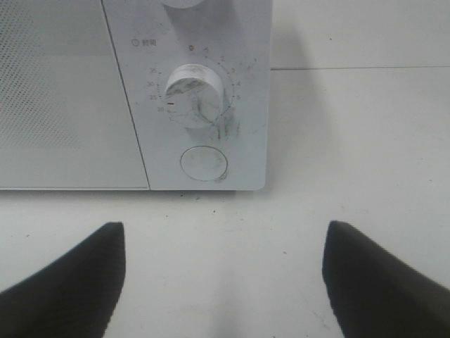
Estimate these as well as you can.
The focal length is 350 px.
In this wrist-cam shot, is the timer knob on the left or the right side of the fingers? Tell me briefly.

Left, judging by the image.

Robot, how far are your fingertips from the round door button? Tell me briefly.

5.8 in, roughly.

Determine the axial distance between the fingertips and the timer knob. Tell me briefly.

Estimated 4.2 in.

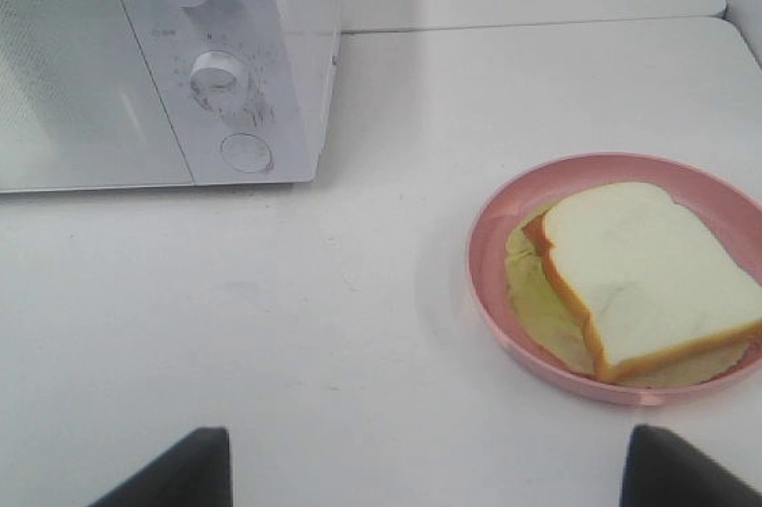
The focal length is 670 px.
In this wrist-cam shot, is the round pink plate at 499,232 on the left or the right side of the fingers? Tell me briefly.

Right, judging by the image.

Robot, how far are your fingertips from the sandwich at 652,277? Tell me briefly.

12.1 in, roughly.

Determine the axial distance between the fingertips and the round pink plate at 499,232. Tell me briefly.

Estimated 14.2 in.

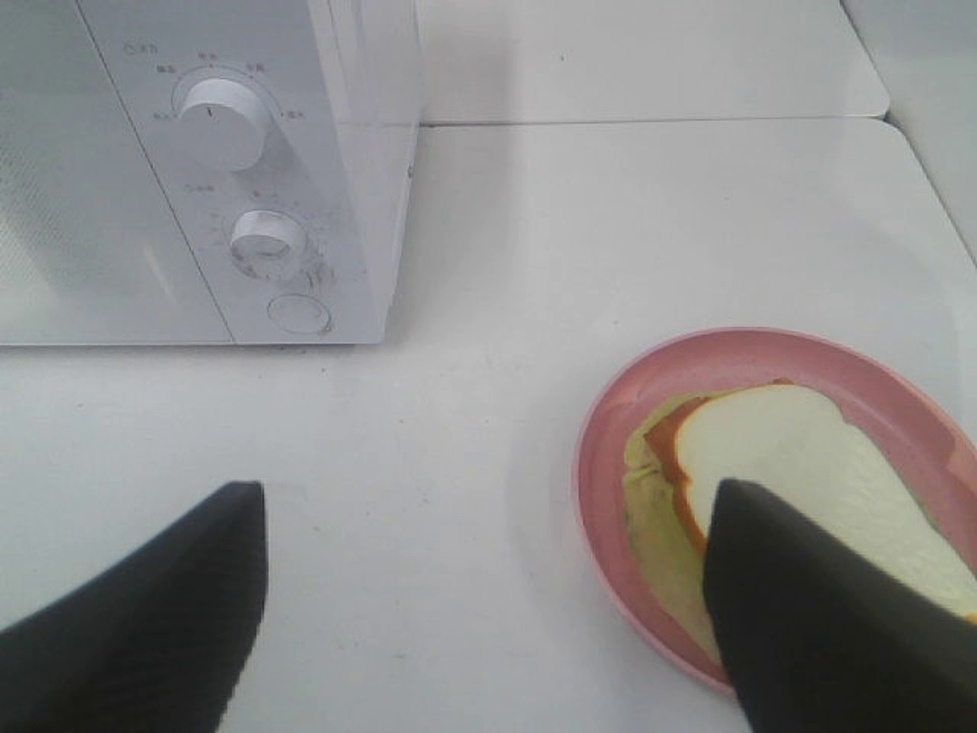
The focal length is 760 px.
In this wrist-cam shot, is the round pink plate at 641,397 on the left or the right side of the fingers? Tell me briefly.

Right, judging by the image.

Robot, how far are your fingertips from the sandwich at 764,460? Tell me briefly.

11.2 in, roughly.

Determine the axial distance between the fingertips and the round pink plate at 641,397. Tell me briefly.

Estimated 11.6 in.

